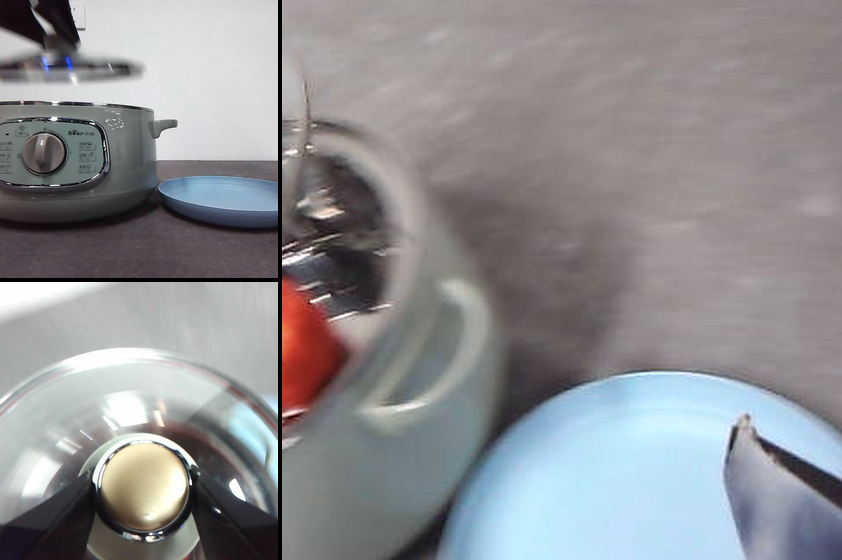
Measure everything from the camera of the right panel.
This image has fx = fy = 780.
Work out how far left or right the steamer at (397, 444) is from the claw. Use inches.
Left by 1.0 in
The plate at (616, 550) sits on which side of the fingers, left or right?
Right
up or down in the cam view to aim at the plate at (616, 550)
Down
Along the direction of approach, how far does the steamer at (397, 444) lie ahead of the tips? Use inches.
7.0 in
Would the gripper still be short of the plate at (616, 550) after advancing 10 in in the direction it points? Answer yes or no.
No
